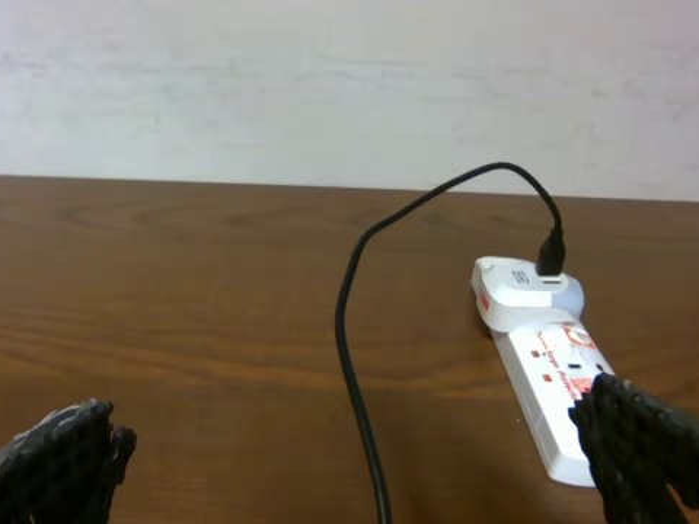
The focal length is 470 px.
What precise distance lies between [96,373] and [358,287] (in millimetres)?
217

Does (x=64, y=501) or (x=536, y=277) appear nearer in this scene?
(x=64, y=501)

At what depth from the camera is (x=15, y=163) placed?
59.6 cm

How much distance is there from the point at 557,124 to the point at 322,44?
0.966 feet

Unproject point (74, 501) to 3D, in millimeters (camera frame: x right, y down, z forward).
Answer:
(-49, 43, 82)

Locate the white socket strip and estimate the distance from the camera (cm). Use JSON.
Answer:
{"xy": [554, 384], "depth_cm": 29.9}

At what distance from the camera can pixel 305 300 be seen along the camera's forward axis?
0.402m

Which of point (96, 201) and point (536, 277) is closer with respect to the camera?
point (536, 277)

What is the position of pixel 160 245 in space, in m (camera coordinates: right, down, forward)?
(-0.190, -0.017, 0.469)

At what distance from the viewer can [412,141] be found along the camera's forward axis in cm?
58.5

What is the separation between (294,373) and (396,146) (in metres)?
0.353

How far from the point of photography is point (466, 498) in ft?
0.843

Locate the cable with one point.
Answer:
(350, 367)

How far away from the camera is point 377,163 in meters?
0.599

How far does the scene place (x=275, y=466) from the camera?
0.267 m

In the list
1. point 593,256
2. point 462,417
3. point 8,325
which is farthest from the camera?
point 593,256

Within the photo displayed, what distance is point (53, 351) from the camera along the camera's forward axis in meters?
0.335

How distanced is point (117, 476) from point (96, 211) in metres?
0.504

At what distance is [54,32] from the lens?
51.8 centimetres

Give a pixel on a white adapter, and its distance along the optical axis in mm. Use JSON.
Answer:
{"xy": [524, 286], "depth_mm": 365}
